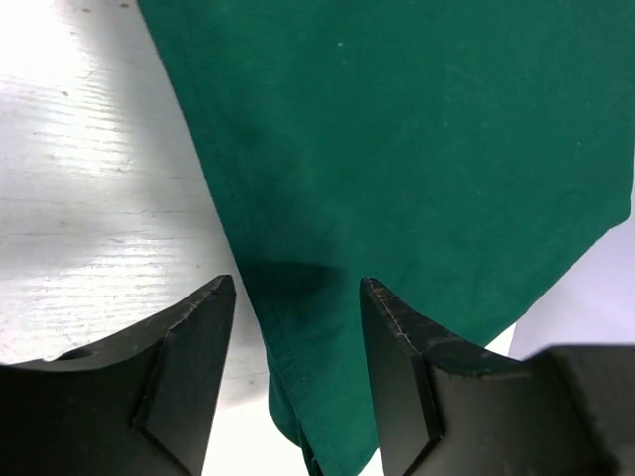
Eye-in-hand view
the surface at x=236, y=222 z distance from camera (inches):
5.9
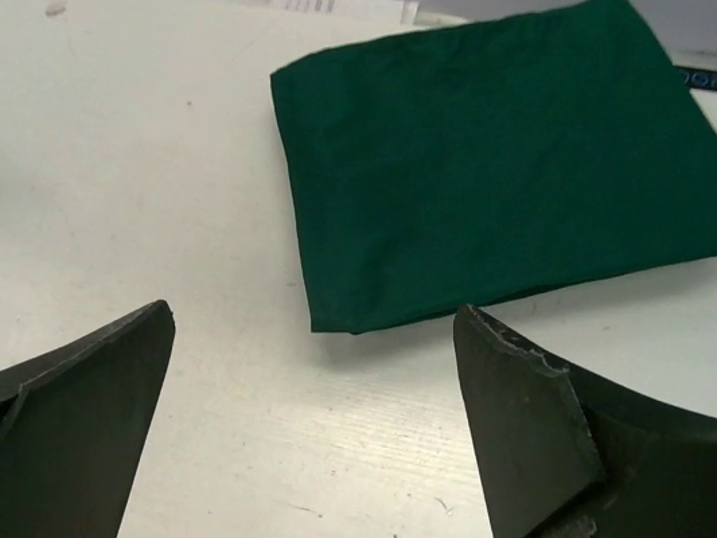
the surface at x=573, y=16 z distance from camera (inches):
20.9
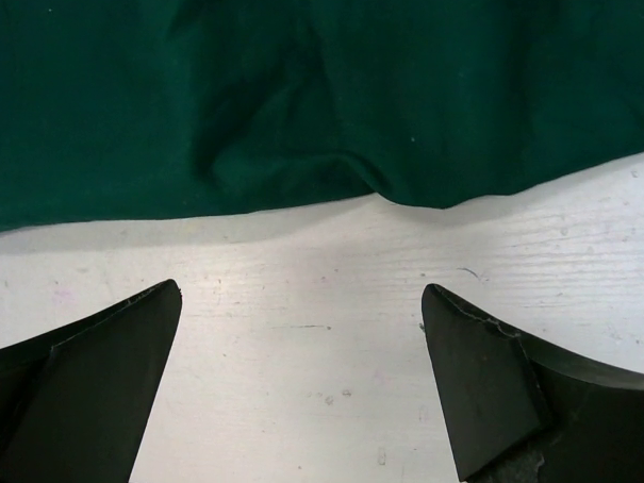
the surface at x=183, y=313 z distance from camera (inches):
12.5
